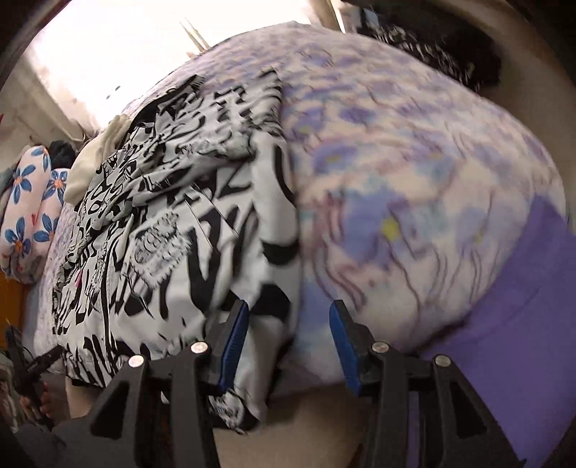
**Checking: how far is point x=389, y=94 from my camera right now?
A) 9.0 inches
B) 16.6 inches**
A)

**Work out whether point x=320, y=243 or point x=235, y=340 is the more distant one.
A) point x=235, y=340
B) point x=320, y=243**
B)

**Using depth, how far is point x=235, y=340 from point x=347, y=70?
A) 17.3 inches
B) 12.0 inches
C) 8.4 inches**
A)

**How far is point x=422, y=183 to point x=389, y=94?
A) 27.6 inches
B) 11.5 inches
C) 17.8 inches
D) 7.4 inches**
D)

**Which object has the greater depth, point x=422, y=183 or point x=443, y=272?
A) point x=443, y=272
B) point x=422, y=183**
B)

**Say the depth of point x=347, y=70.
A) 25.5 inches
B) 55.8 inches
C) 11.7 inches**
C)

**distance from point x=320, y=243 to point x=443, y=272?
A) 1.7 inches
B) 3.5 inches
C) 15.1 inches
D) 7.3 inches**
B)

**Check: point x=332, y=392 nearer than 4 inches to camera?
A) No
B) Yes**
A)

